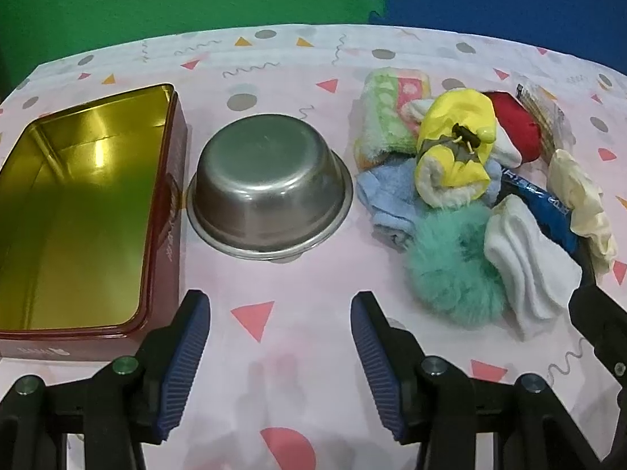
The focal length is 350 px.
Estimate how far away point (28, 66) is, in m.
0.57
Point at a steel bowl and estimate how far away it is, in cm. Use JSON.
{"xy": [272, 184], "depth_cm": 22.5}
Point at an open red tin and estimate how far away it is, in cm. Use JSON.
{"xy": [74, 209], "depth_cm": 27.9}
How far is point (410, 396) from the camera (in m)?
0.07
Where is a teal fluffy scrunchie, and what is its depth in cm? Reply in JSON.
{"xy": [452, 260], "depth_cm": 18.2}
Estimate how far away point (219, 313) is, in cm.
20.9
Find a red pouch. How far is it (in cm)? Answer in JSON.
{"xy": [521, 127], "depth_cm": 23.7}
